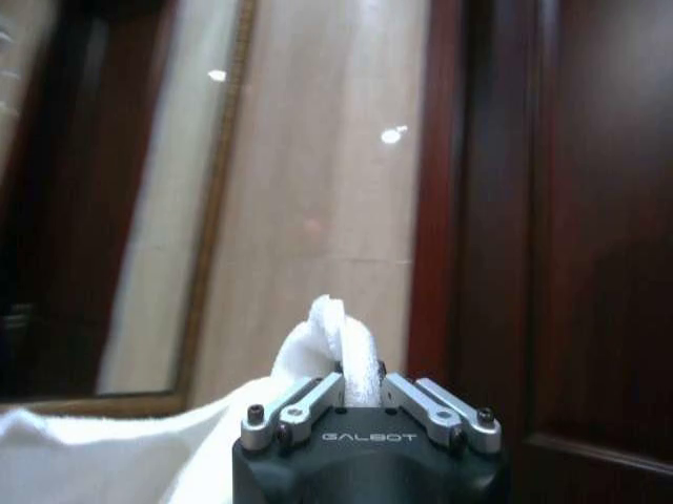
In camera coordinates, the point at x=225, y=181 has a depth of 708mm.
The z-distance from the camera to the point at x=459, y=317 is 645mm.
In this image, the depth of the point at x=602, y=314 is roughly 562mm.
